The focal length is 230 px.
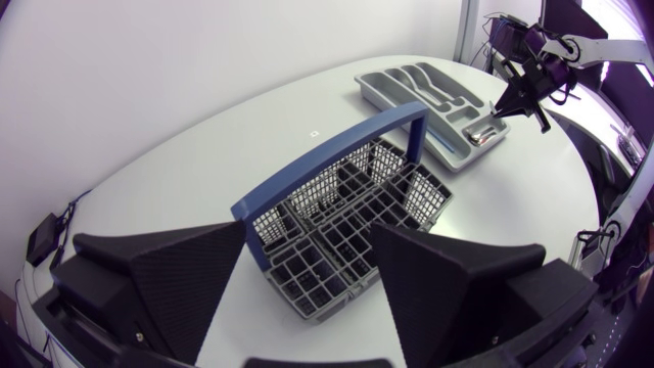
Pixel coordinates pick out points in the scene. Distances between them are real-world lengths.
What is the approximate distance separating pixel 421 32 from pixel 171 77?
3.399 feet

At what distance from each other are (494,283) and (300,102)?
615 mm

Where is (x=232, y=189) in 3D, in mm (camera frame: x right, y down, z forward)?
(-165, 44, 429)

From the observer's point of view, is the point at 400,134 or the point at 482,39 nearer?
the point at 400,134

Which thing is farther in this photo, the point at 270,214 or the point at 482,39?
the point at 482,39

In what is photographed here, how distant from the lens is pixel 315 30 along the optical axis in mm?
634

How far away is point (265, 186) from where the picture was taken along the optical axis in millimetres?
156

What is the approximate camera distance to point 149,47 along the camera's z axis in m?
0.398

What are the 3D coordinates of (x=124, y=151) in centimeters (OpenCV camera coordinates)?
(-56.7, -4.4, 50.5)

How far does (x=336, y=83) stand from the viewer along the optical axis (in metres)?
0.669

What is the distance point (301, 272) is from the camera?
20.1cm

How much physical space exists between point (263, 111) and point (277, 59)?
179 millimetres

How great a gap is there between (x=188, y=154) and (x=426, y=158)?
549mm

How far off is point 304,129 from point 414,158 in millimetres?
315

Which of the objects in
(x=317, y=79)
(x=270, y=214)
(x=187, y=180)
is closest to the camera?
(x=270, y=214)

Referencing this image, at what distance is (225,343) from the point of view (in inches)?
9.40

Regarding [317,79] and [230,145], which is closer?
[230,145]

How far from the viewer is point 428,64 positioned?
626mm

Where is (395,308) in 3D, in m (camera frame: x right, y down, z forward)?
(0.031, 0.055, 0.075)

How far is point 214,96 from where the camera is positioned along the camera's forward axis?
59.6cm

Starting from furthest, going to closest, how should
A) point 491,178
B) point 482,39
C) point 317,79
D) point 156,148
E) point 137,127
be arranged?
point 482,39
point 317,79
point 156,148
point 137,127
point 491,178

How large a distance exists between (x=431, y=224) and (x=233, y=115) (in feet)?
1.840

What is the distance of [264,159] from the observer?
476 millimetres
